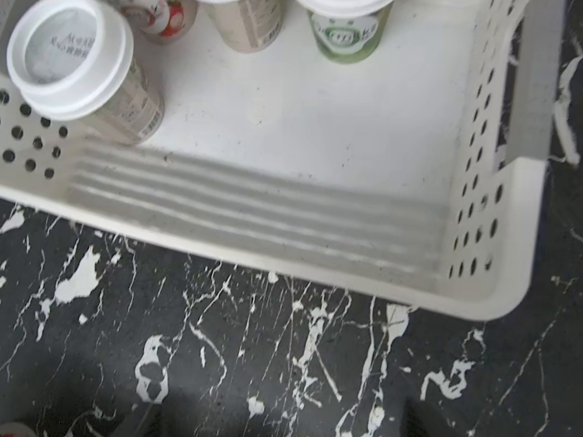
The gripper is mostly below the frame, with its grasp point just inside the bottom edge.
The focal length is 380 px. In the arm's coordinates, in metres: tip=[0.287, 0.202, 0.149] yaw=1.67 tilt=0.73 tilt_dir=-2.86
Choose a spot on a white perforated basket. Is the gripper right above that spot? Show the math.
White perforated basket: pixel (327, 172)
Spot straight below the gripper: (323, 355)
Offset right in the picture ≈ 0.005 m
Offset up in the picture ≈ 0.108 m
Picture right, in the arm's axes = (cos(yaw), sin(yaw)) = (cos(1.67), sin(1.67)) = (-0.099, 0.995)
Picture up, in the arm's axes = (-sin(yaw), cos(yaw)) = (-0.995, -0.099)
Move = offset right * picture right + offset up * picture up = 0.005 * (-0.099, 0.995) + 0.108 * (-0.995, -0.099) = (-0.108, -0.006) m
New position = tip + move = (0.287, 0.202) + (-0.108, -0.006) = (0.179, 0.196) m
Distance to move = sqrt((-0.108)^2 + (-0.006)^2) = 0.108 m
Lined up (within 0.02 m)? 0.108 >= 0.02, so no
